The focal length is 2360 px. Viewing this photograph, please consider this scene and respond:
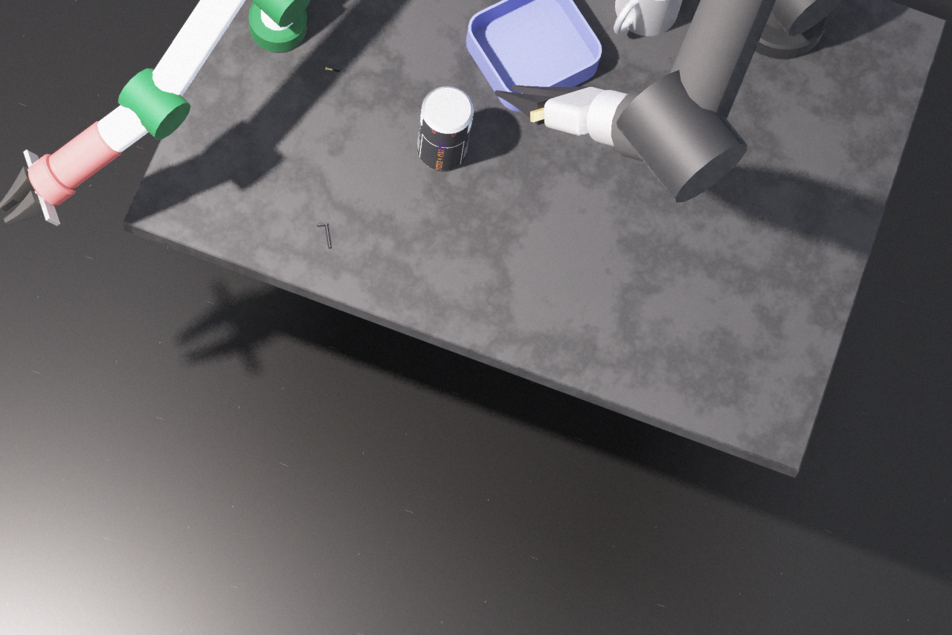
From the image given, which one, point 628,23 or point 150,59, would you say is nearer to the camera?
point 628,23

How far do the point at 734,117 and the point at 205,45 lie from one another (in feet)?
2.46

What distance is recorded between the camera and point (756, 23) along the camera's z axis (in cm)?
253.4

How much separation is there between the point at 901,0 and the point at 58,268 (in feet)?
4.77

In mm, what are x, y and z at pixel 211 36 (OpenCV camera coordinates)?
(-312, -332, 2785)

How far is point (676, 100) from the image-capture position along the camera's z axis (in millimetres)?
2511

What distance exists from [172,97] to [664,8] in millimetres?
699

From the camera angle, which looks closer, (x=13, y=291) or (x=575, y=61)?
(x=575, y=61)

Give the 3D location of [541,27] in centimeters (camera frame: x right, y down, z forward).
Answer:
(8.7, -38.8, 315.5)

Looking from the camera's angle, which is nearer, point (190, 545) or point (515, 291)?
point (515, 291)

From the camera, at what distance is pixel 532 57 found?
3.14 m

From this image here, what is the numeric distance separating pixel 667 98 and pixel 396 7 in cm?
73.6

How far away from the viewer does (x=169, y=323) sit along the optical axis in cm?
362.4

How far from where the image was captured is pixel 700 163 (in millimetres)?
2492

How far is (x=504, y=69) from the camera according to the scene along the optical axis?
3.13m

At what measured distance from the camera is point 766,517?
11.764 feet

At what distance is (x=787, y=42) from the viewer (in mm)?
3139
